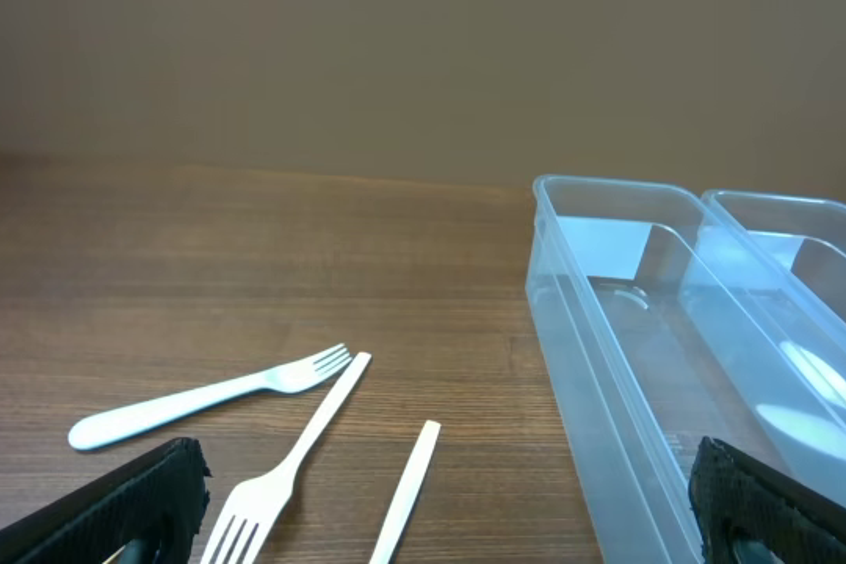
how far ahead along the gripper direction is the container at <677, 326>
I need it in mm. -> around 292 mm
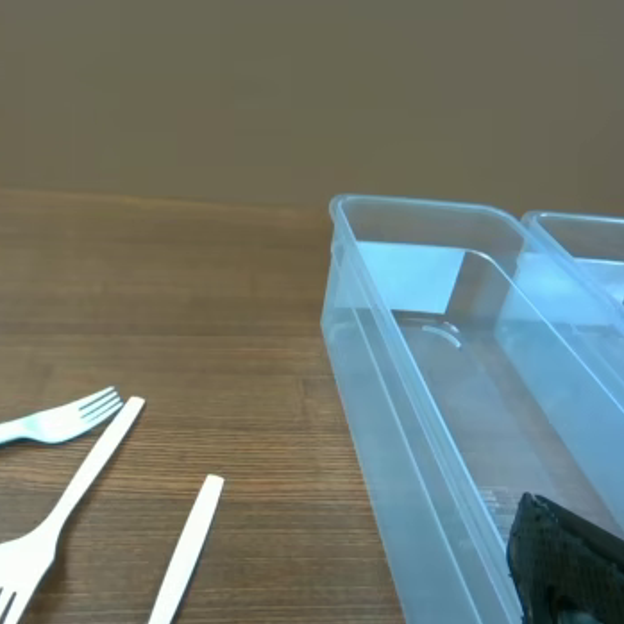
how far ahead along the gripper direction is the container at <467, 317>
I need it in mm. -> around 334 mm
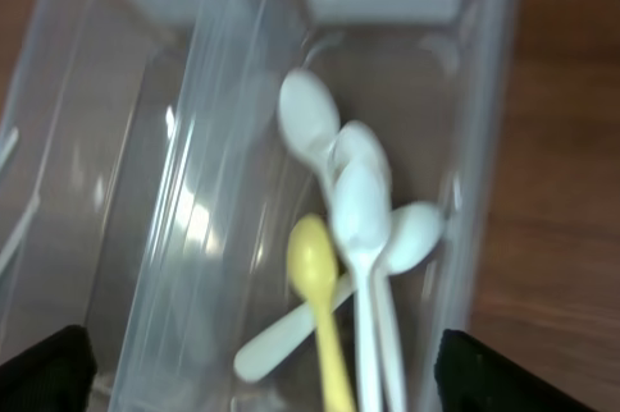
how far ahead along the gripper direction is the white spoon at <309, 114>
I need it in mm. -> around 199 mm
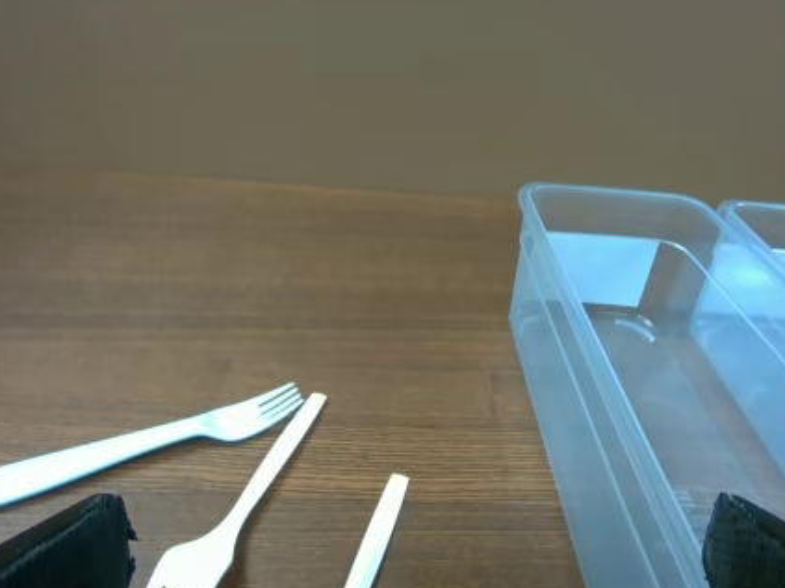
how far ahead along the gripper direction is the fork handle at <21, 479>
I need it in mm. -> around 147 mm
